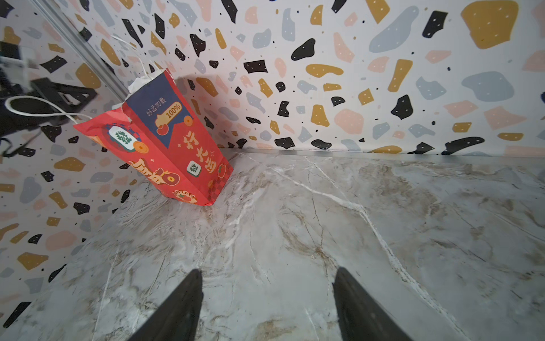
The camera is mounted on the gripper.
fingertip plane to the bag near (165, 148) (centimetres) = 27
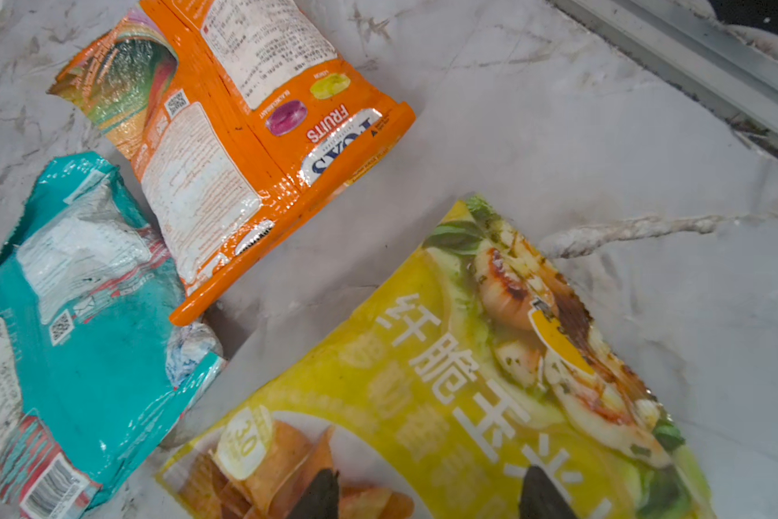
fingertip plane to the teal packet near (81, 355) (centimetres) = 8
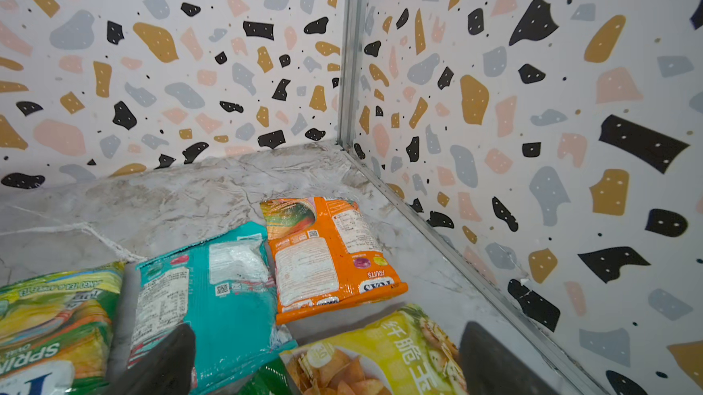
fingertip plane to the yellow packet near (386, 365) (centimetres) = 5
